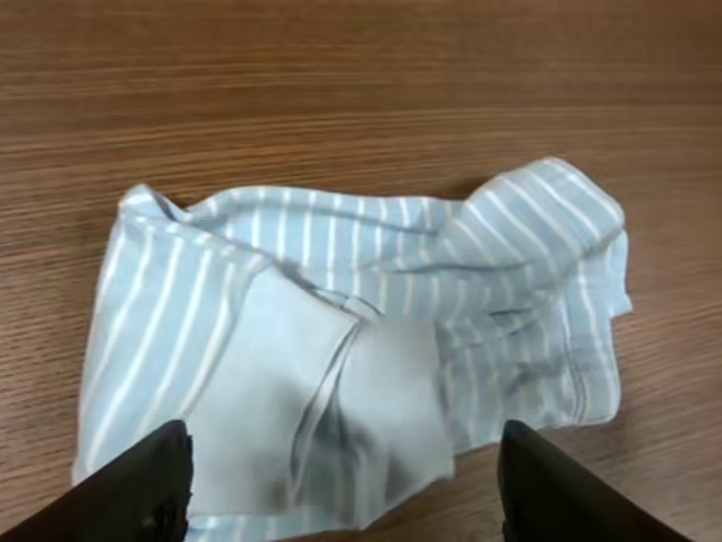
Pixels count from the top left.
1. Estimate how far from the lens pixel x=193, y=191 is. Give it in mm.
about 185 millimetres
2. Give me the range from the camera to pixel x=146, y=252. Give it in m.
about 0.154 metres
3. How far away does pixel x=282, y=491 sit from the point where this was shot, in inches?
about 6.3 inches
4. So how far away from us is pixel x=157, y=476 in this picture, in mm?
about 78 millimetres
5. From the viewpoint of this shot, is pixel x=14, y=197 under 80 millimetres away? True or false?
false
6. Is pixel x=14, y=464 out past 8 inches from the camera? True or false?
false
